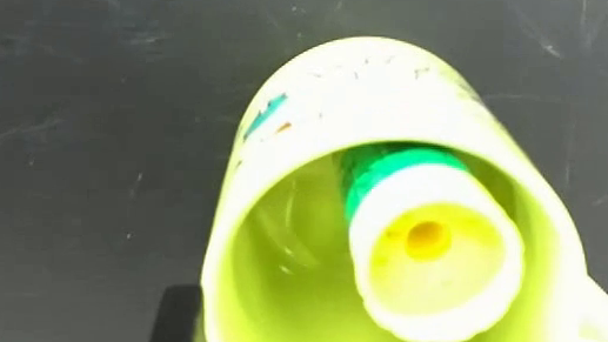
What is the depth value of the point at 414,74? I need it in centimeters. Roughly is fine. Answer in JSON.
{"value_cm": 22}
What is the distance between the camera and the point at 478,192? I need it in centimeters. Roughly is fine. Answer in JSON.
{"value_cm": 17}
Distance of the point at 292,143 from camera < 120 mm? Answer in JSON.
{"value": false}
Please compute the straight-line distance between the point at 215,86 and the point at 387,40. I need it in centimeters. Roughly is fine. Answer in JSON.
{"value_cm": 6}
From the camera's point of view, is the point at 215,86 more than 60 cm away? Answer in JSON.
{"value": false}
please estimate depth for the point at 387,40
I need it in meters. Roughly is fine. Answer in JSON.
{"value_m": 0.27}
